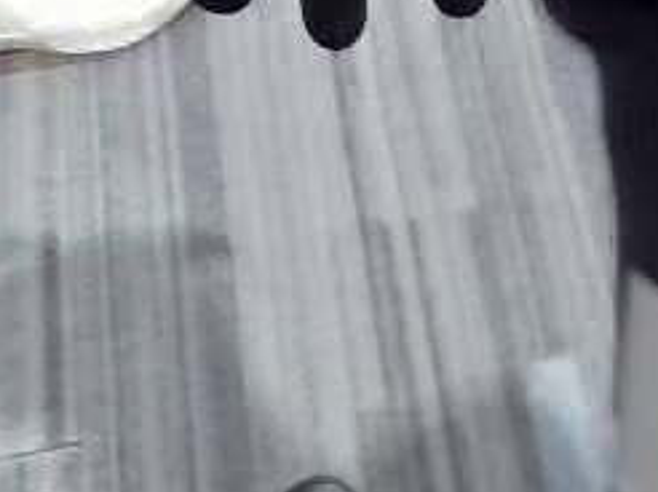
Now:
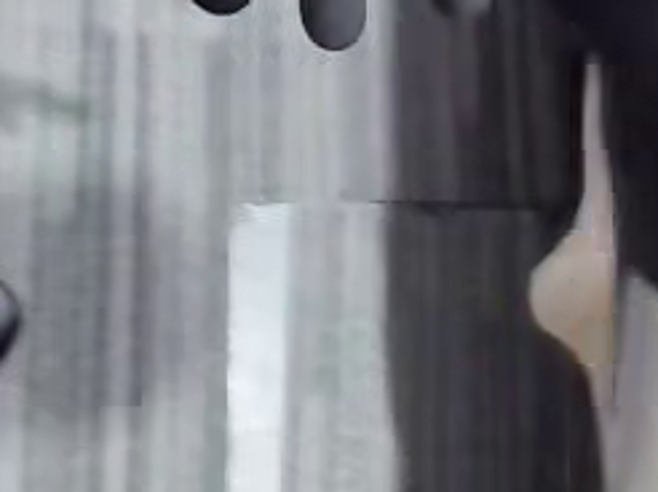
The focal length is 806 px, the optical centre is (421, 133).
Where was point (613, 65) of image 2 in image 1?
on the gripper
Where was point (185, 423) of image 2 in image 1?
out of view
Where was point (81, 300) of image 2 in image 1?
[409, 483]
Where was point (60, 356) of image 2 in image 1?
out of view
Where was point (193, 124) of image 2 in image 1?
[471, 293]
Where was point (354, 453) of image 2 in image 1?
out of view
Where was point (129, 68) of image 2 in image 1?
[406, 252]
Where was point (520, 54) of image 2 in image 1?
out of view
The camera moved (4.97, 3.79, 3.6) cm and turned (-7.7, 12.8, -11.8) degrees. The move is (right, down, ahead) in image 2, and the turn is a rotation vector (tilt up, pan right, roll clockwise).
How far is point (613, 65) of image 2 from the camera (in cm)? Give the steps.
In image 1: it moves with the camera, so can't triangulate
Estimated depth ≈ 6.1 cm
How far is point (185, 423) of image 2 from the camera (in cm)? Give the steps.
In image 1: out of view, so can't triangulate
Estimated depth ≈ 56.4 cm
